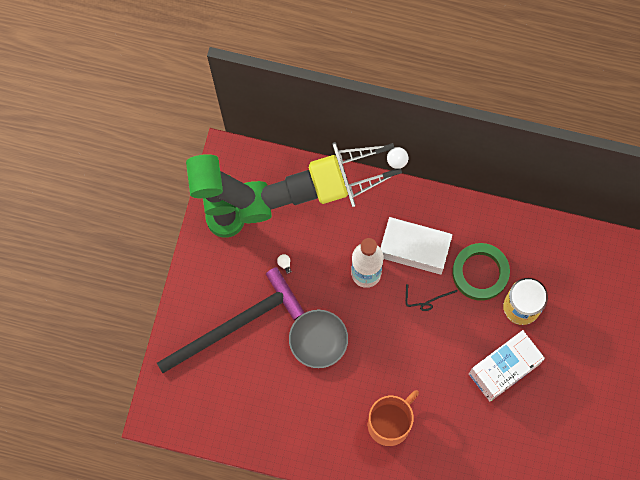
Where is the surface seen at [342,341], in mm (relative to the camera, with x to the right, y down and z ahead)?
(45, 201, 2742)

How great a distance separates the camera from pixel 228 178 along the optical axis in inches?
99.71

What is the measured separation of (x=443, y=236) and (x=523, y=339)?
0.260 m

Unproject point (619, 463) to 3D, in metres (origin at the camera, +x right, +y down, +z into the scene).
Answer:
(0.582, 0.434, 2.692)

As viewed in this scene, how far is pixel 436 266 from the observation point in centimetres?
273.7

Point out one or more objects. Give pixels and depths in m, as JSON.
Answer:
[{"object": "hammer", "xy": [239, 321], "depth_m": 2.744}]

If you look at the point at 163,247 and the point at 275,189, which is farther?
the point at 163,247

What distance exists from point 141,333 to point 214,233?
0.724 m

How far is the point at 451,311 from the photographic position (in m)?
2.769

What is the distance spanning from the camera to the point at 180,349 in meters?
2.737

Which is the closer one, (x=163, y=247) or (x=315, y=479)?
(x=315, y=479)

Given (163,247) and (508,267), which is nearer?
(508,267)

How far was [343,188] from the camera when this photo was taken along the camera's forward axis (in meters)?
2.568

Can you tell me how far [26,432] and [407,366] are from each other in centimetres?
112.0

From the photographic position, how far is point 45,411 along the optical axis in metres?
3.398

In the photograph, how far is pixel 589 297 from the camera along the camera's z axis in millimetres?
2772

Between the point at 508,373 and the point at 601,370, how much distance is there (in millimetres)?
211

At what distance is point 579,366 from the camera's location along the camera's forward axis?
2739 millimetres
